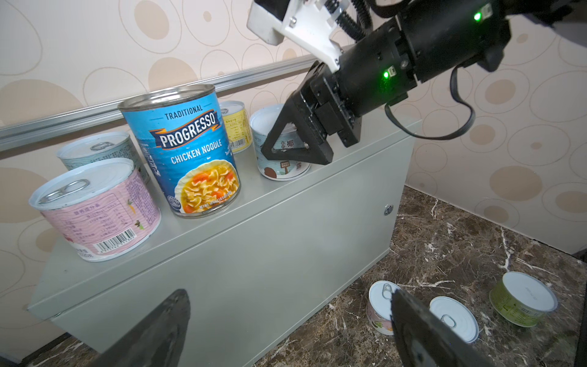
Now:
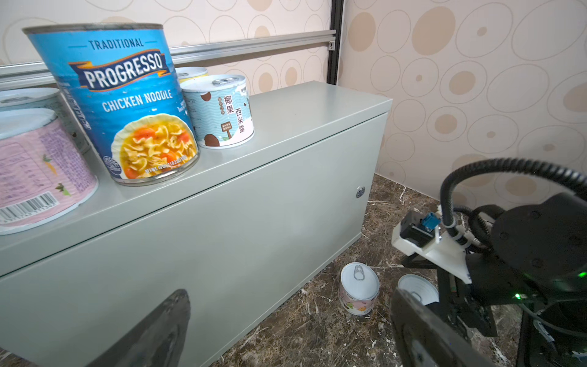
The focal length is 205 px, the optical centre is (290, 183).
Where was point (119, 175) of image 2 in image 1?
[179, 210]
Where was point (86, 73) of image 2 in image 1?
[161, 137]
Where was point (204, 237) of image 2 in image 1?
[243, 259]
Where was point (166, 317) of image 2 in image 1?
on the gripper
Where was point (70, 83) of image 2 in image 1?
[148, 144]
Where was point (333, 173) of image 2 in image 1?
[360, 194]
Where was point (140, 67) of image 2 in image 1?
[199, 126]
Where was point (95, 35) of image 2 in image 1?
[169, 109]
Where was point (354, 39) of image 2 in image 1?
hidden
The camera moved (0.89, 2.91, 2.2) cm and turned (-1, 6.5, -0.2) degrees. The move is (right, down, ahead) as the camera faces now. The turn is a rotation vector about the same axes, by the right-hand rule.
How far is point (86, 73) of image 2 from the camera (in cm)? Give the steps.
Match in image 1: (161, 137)
Lens distortion: small, but non-square pixels can throw off triangulation
Depth ≈ 13.7 cm
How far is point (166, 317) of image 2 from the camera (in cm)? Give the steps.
Match in image 1: it moves with the camera, so can't triangulate
Depth ≈ 7.7 cm
